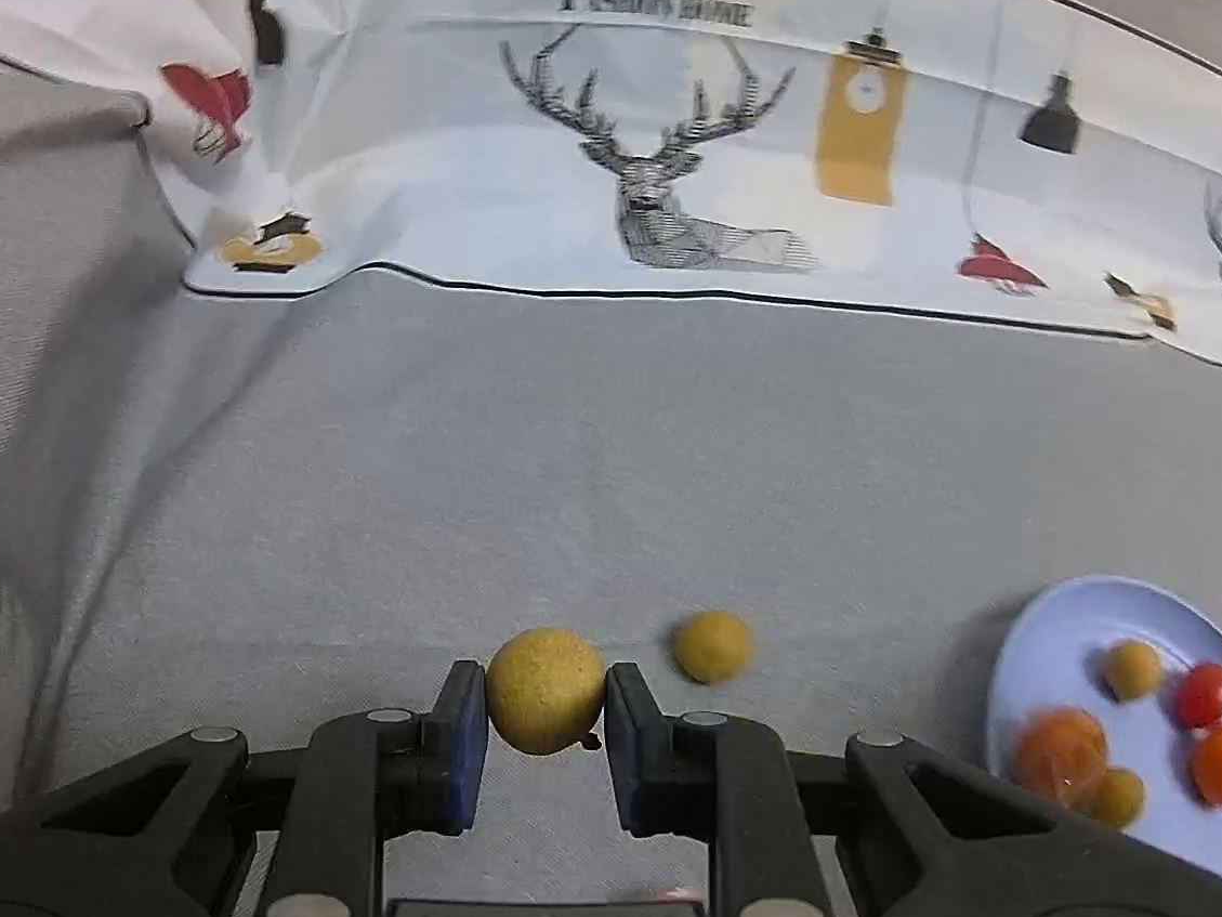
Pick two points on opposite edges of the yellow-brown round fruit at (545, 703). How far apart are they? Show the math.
Real span: about 2.3 cm
Edges: (545, 628), (545, 754)
Span in pixels = 754 - 628 = 126 px
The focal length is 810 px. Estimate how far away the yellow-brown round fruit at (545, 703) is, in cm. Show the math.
Depth = focal length * real span / span in pixels = 810 * 2.3 / 126 = 14.8 cm
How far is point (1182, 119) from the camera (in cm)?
45.9
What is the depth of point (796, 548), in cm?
32.4
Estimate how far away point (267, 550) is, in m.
0.29
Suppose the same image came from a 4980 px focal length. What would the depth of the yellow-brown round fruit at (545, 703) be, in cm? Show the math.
Depth = focal length * real span / span in pixels = 4980 * 2.3 / 126 = 90.9 cm
